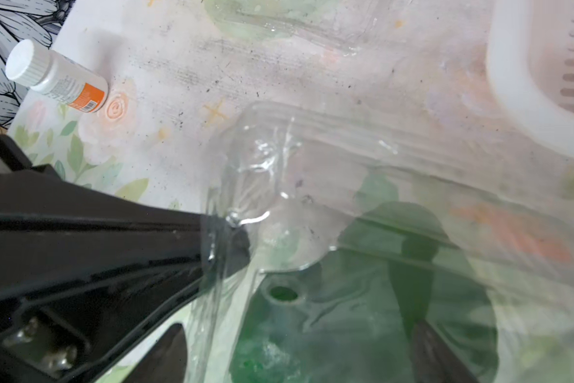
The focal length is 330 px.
I'd like to know the width of the bottle at pixel column 37, row 68.
Answer: Approx. 1.5 inches.
What is the depth value of the bottle at pixel column 37, row 68?
Answer: Approx. 12.1 inches.
